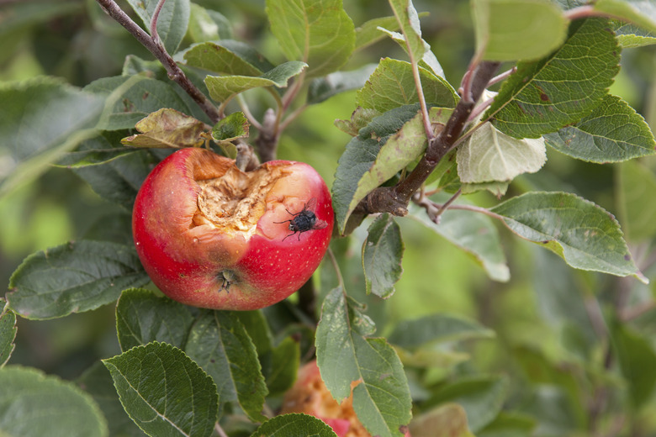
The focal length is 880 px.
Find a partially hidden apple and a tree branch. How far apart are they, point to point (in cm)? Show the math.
Partially hidden apple: at (231, 229), depth ~ 30.3 cm
Tree branch: at (433, 149), depth ~ 29.8 cm
Offset in the image plane ~ 7.4 cm
Depth offset = 30.3 - 29.8 = 0.5 cm
Distance = sqrt(offset in the image plane**2 + depth offset**2) = sqrt(7.4**2 + 0.5**2) = 7.4 cm
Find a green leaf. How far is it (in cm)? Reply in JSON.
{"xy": [571, 230], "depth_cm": 32.7}
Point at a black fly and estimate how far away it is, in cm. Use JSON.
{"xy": [304, 220], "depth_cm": 30.0}
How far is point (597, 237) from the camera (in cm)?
32.2
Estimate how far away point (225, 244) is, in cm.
29.7
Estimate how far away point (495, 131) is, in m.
0.307
